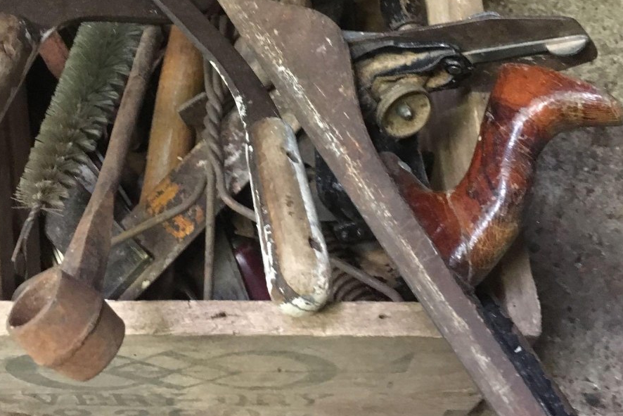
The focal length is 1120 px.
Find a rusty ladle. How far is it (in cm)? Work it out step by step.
Location: (76, 281)
Edges: (54, 368), (150, 27)
Size in pixels = √((150 − 54)² + (368 − 27)²) = 354 px
Physical size ≈ 16.5 cm
Distance from the camera = focal length × physical size ÷ size in pixels = 1120 × 16.5 ÷ 354 = 52.2 cm
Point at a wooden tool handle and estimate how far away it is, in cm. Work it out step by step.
Location: (287, 220)
Edges: (267, 119), (304, 312)
Size in pixels = √((304 − 267)² + (312 − 119)²) = 197 px
Physical size ≈ 9.5 cm
Distance from the camera = focal length × physical size ÷ size in pixels = 1120 × 9.5 ÷ 197 = 54.0 cm
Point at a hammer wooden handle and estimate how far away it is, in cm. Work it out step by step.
Location: (168, 110)
Edges: (143, 198), (185, 34)
Size in pixels = √((185 − 143)² + (198 − 34)²) = 169 px
Physical size ≈ 10.7 cm
Distance from the camera = focal length × physical size ÷ size in pixels = 1120 × 10.7 ÷ 169 = 70.9 cm
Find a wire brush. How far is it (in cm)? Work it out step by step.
Location: (76, 115)
Edges: (13, 254), (118, 23)
Size in pixels = √((118 − 13)² + (254 − 23)²) = 254 px
Physical size ≈ 15.4 cm
Distance from the camera = focal length × physical size ÷ size in pixels = 1120 × 15.4 ÷ 254 = 67.9 cm
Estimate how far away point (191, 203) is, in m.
0.642
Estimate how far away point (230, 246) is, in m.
0.686
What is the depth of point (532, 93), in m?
0.563
